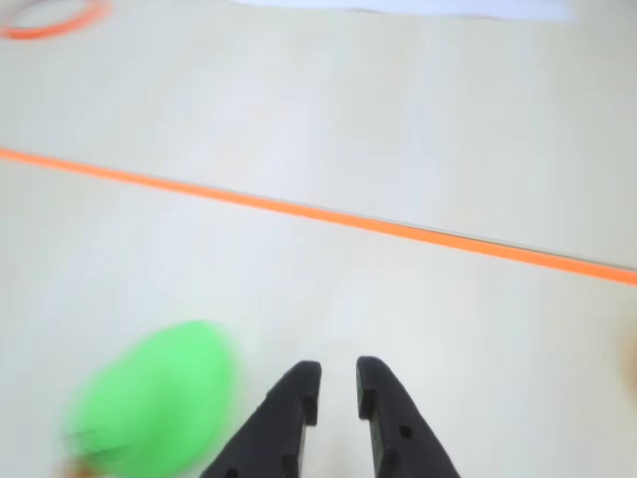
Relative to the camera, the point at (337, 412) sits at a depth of 6.5in.
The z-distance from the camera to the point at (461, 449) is 6.1in.
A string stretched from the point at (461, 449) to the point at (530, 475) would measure 1.0in.
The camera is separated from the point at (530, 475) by 5.8in.
